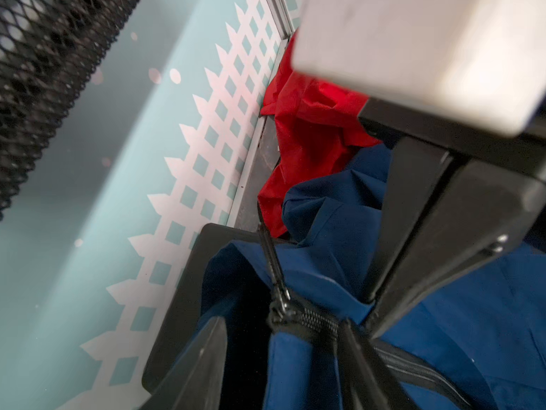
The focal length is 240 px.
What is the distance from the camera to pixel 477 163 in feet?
0.241

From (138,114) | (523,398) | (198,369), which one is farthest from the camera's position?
(138,114)

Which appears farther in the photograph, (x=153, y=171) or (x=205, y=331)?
(x=153, y=171)

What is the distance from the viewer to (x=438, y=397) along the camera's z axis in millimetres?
140

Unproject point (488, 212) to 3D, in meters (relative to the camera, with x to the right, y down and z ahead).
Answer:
(0.067, 0.002, 0.071)

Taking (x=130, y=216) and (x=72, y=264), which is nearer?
(x=72, y=264)

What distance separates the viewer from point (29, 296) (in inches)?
9.59

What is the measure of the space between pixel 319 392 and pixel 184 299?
12.57 inches

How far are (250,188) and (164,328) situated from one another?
0.263 m

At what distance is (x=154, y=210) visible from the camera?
0.356 meters

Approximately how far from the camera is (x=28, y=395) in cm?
24.8

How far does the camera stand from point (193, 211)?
42.0 centimetres

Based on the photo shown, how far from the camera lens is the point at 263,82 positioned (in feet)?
1.964

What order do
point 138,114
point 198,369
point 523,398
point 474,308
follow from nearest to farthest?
point 198,369, point 523,398, point 474,308, point 138,114

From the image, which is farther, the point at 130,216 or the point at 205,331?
the point at 130,216

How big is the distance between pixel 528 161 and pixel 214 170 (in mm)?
438

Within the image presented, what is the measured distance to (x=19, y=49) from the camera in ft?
0.336

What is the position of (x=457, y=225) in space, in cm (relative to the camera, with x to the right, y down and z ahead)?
(6.2, 0.6, 7.7)

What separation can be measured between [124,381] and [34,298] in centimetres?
16.1

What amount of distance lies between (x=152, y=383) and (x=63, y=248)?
202mm

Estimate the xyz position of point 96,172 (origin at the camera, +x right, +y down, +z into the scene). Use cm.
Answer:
(-21.1, -3.7, 28.7)

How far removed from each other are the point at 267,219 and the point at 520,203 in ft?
1.195

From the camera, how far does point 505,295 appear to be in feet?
0.825
